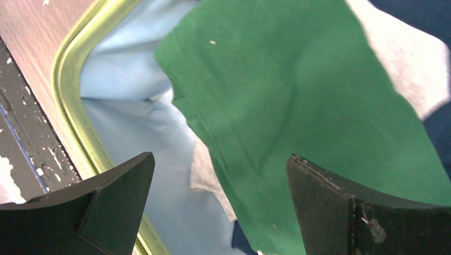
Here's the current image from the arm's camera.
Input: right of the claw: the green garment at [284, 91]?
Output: yep
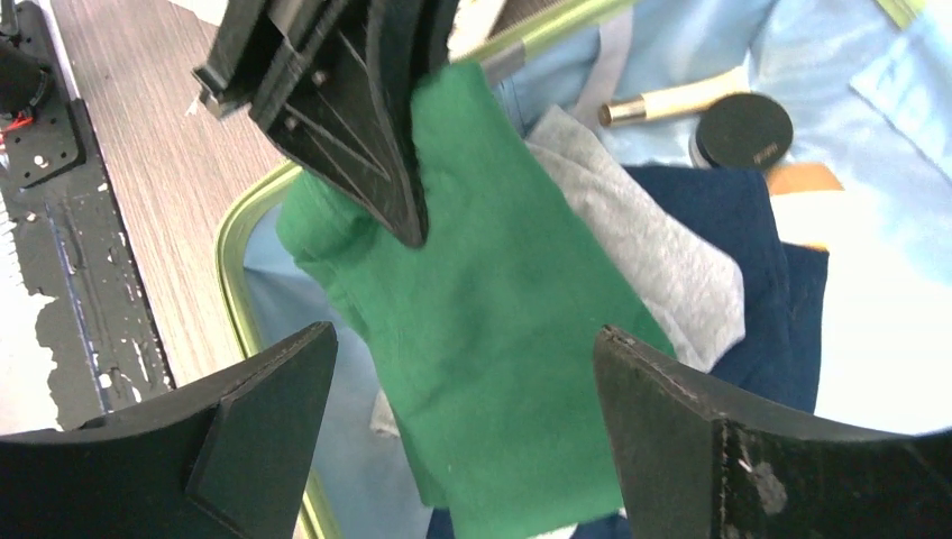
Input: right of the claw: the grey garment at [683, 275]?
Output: yep
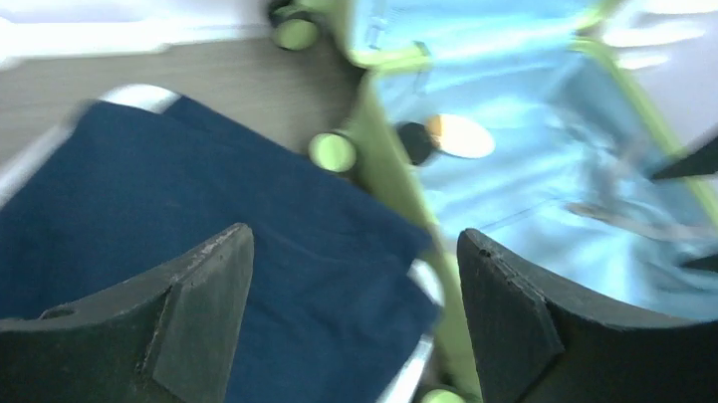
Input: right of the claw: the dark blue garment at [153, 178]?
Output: nope
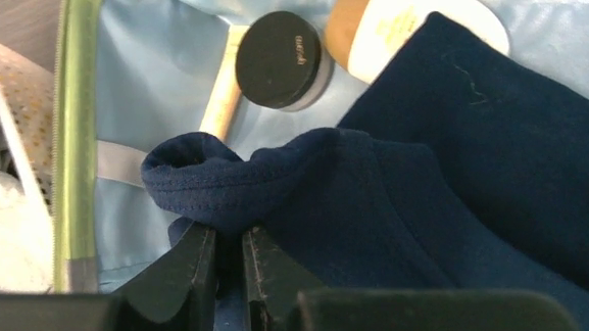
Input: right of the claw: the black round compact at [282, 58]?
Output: yep
